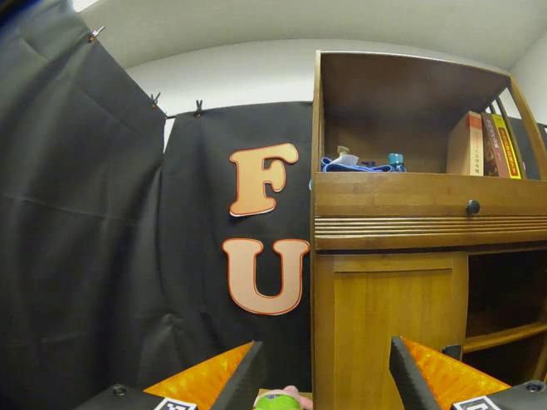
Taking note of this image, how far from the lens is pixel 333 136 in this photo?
0.870m

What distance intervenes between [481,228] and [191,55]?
8.180 feet

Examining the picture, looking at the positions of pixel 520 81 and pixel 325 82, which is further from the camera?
pixel 520 81

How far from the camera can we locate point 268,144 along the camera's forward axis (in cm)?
109.6

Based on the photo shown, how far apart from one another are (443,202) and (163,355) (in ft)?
3.353

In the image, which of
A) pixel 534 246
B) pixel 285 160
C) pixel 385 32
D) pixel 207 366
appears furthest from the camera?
pixel 385 32

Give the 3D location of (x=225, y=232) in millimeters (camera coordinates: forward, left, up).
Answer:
(1014, 189, -119)

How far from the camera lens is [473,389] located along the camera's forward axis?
0.193ft

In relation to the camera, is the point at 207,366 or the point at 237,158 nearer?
the point at 207,366

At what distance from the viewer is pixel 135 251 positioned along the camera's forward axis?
33.74 inches

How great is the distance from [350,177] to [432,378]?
408 mm

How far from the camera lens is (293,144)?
1.073 meters

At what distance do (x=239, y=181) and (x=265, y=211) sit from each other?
0.595 feet

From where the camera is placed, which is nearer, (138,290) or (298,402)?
(298,402)

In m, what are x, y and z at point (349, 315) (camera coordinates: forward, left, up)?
(0.397, -0.123, -0.213)

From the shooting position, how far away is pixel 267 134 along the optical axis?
1115 mm

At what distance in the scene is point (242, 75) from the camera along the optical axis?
1.704 m

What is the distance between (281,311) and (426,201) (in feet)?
2.328

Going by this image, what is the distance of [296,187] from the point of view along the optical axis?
100.2 centimetres

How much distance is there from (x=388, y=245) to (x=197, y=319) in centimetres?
84.1

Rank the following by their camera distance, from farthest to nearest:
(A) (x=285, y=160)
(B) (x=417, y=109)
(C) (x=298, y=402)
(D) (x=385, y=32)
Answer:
(D) (x=385, y=32)
(A) (x=285, y=160)
(B) (x=417, y=109)
(C) (x=298, y=402)

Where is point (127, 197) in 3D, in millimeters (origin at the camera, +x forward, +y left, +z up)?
(867, 538, 37)

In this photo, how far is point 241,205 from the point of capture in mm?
1028
